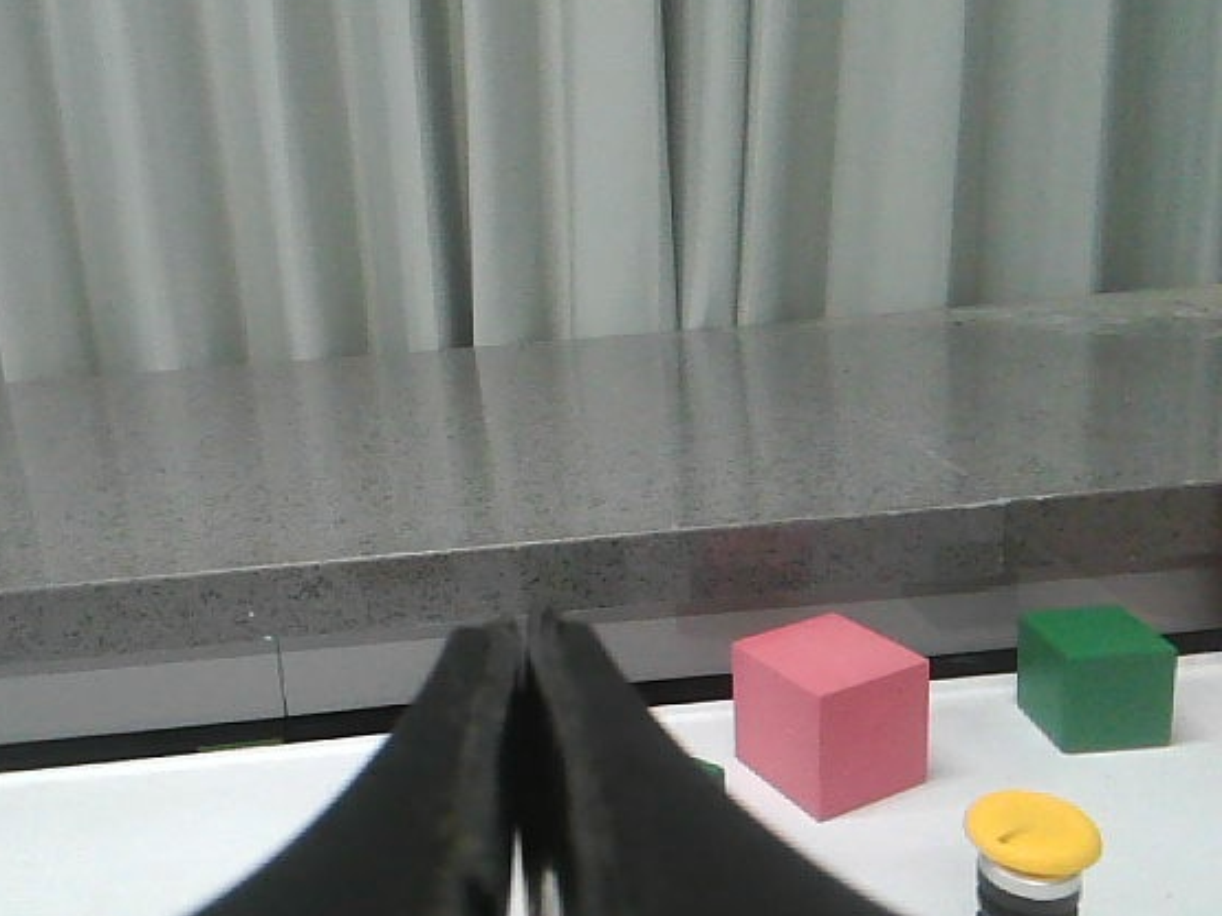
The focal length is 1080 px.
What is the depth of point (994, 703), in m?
0.54
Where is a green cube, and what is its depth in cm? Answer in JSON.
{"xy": [1097, 670], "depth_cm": 48.1}
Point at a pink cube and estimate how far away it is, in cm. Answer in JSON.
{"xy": [828, 692], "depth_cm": 44.6}
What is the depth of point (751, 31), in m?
1.08
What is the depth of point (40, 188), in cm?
110.8
